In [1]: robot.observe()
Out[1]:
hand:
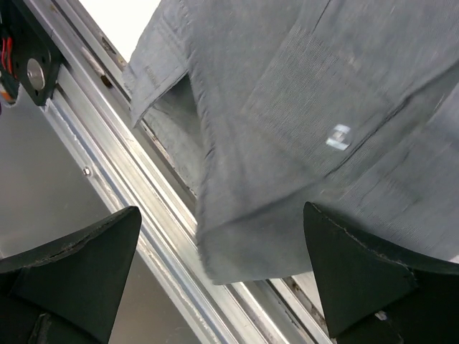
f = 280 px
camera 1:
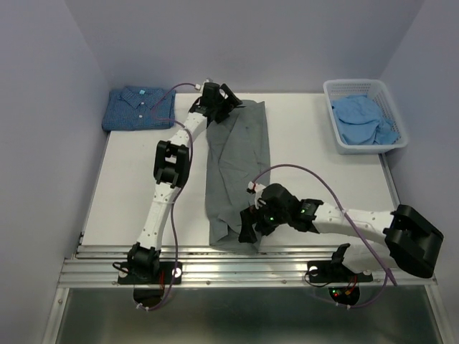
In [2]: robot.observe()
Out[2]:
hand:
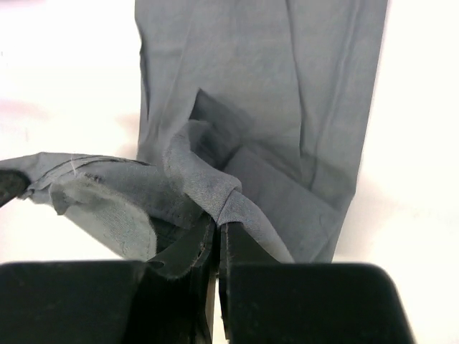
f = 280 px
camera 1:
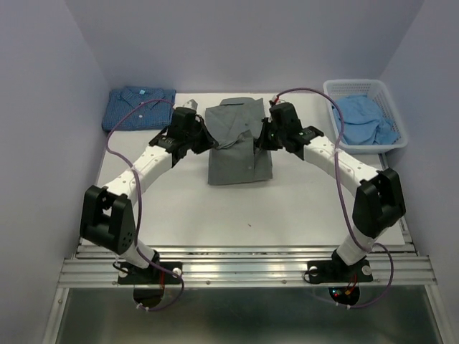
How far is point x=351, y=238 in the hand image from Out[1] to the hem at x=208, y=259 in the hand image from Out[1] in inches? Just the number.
4.6
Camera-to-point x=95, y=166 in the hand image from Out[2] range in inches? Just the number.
6.7
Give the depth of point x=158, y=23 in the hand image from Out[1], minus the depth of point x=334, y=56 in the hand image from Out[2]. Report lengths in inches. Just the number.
-3.4
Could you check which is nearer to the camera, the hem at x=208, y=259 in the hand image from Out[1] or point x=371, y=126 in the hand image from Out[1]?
point x=371, y=126 in the hand image from Out[1]
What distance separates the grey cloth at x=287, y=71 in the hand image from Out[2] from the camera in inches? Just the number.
10.5
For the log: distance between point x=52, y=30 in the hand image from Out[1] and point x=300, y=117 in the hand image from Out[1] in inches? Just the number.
9.5
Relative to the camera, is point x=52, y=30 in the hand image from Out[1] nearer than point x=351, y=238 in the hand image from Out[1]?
no
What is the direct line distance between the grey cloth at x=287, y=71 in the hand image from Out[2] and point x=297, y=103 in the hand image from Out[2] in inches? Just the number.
1.3
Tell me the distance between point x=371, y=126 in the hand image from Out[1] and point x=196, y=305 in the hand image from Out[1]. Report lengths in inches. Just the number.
7.7
